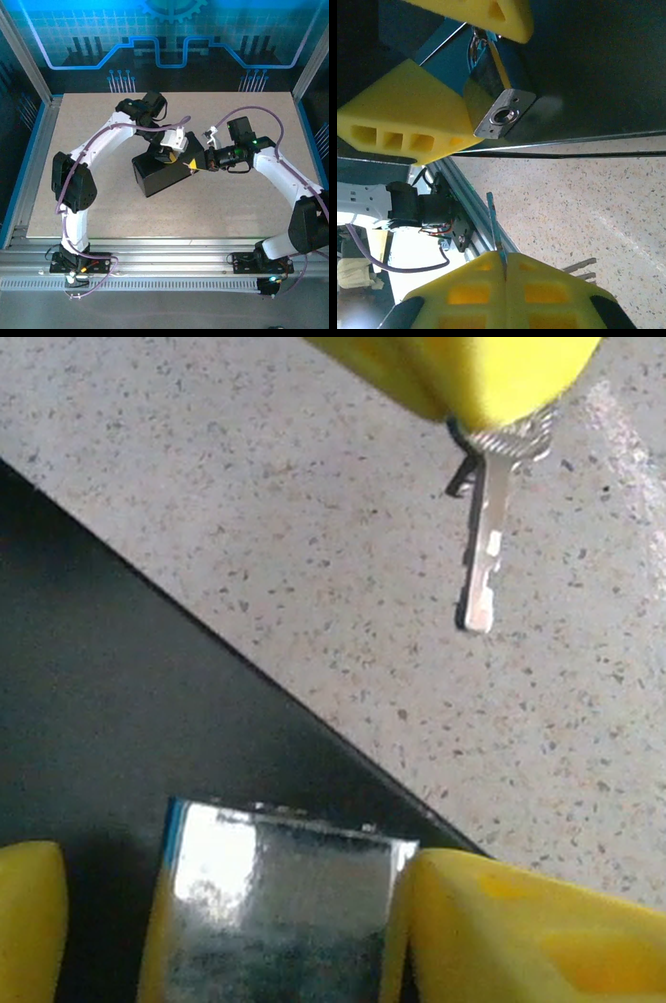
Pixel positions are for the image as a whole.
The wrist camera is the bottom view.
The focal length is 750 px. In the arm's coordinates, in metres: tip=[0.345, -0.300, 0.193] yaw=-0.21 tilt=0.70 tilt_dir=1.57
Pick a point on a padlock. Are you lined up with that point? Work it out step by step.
Padlock: at (273, 942)
Where the gripper would land if lowered vertically: (235, 889)
Error right in the image ≈ 0.006 m
Error up in the image ≈ -0.005 m
Image right, in the arm's axes = (cos(yaw), sin(yaw)) = (cos(-0.21), sin(-0.21)) = (0.978, -0.208)
Image up, in the arm's axes = (-sin(yaw), cos(yaw)) = (0.208, 0.978)
Move = error right · image right + error up · image up = 0.006 · (0.978, -0.208) + (-0.005) · (0.208, 0.978) = (0.005, -0.006) m
New position = tip + move = (0.345, -0.300) + (0.005, -0.006) = (0.350, -0.306) m
Length of the move = √(0.005² + (-0.006)²) = 0.008 m
Lined up (within 0.02 m)? 0.008 < 0.02, so yes
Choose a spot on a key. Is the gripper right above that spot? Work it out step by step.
Key: at (484, 552)
Where the gripper would land if lowered vertically: (235, 889)
Error right in the image ≈ 0.031 m
Error up in the image ≈ 0.039 m
Image right, in the arm's axes = (cos(yaw), sin(yaw)) = (cos(-0.21), sin(-0.21)) = (0.978, -0.208)
Image up, in the arm's axes = (-sin(yaw), cos(yaw)) = (0.208, 0.978)
Move = error right · image right + error up · image up = 0.031 · (0.978, -0.208) + 0.039 · (0.208, 0.978) = (0.038, 0.032) m
New position = tip + move = (0.345, -0.300) + (0.038, 0.032) = (0.383, -0.268) m
Length of the move = √(0.038² + 0.032²) = 0.050 m
Lined up (within 0.02 m)? 0.050 ≥ 0.02, so no
